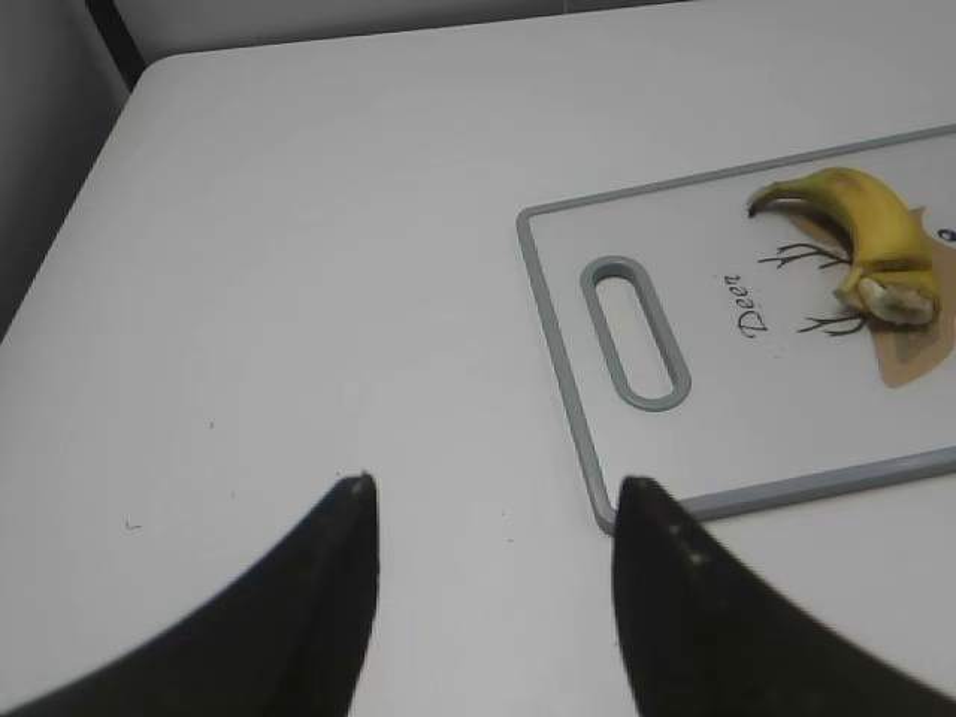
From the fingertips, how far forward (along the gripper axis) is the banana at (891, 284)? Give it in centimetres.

27.5 centimetres.

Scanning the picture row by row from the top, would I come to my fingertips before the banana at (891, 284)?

No.

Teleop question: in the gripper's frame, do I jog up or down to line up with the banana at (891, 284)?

Down.

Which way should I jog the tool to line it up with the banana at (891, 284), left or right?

Right.

